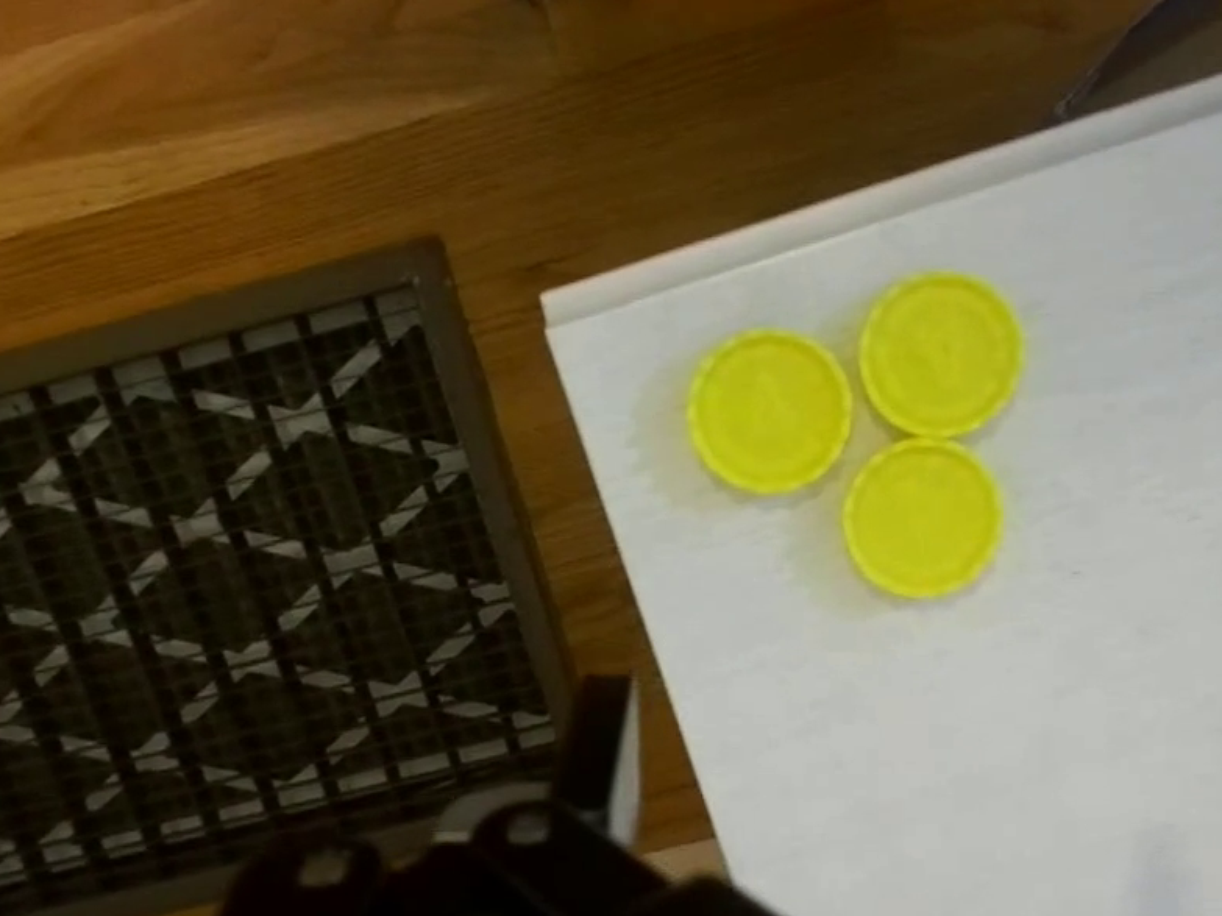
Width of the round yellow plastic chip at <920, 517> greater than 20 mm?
yes

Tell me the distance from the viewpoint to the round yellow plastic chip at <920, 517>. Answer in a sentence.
From the viewpoint of this photo, the round yellow plastic chip at <920, 517> is 0.229 m away.

